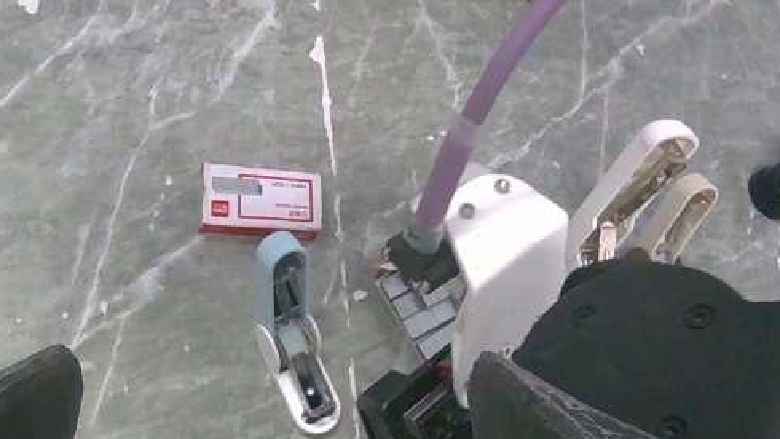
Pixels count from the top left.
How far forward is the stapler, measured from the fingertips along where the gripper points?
Ignoring sideways offset, the stapler is ahead of the fingertips along the gripper's axis by 12.6 cm.
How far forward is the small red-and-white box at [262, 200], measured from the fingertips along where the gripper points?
Ignoring sideways offset, the small red-and-white box is ahead of the fingertips along the gripper's axis by 20.1 cm.
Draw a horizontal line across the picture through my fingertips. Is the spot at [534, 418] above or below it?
In the picture, the spot at [534, 418] is below the fingertips.
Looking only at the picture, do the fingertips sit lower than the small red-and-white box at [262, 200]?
Yes.
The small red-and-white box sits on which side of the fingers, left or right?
To reach the small red-and-white box, the hand has to go left.
